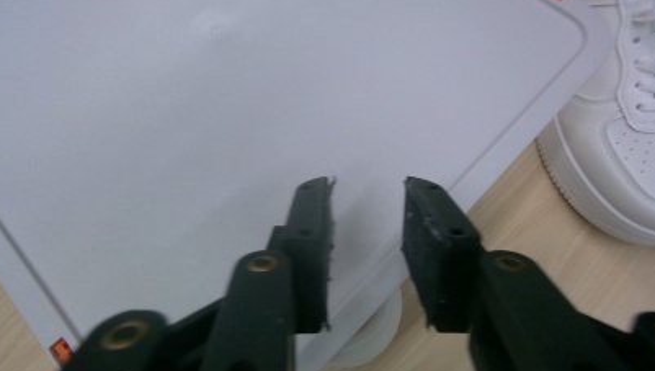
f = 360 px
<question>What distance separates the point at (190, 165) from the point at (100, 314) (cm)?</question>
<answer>6.3 centimeters</answer>
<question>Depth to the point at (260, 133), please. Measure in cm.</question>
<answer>15.1 centimeters</answer>
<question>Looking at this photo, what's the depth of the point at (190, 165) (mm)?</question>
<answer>147 millimeters</answer>
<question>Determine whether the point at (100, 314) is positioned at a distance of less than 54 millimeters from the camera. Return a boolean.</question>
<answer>False</answer>
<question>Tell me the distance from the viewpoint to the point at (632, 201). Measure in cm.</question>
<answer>24.9 centimeters</answer>
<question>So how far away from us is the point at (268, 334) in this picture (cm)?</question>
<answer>5.4 centimeters</answer>
